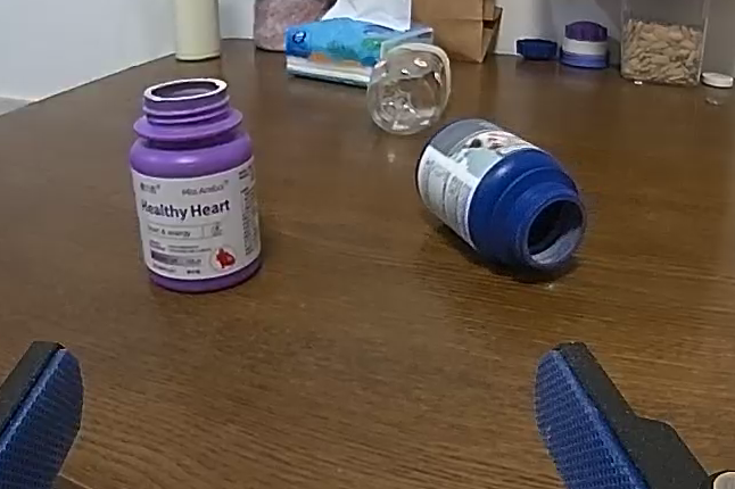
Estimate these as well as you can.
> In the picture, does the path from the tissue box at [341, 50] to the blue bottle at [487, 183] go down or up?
down
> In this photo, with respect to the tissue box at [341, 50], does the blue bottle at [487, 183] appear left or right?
right
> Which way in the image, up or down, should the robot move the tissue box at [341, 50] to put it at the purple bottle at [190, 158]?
down
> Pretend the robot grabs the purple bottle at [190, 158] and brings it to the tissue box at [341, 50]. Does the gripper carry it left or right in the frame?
right
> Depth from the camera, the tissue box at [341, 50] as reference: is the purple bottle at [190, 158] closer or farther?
closer
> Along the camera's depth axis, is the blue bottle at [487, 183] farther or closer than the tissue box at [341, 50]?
closer
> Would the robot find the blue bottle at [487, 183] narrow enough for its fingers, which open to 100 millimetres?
yes
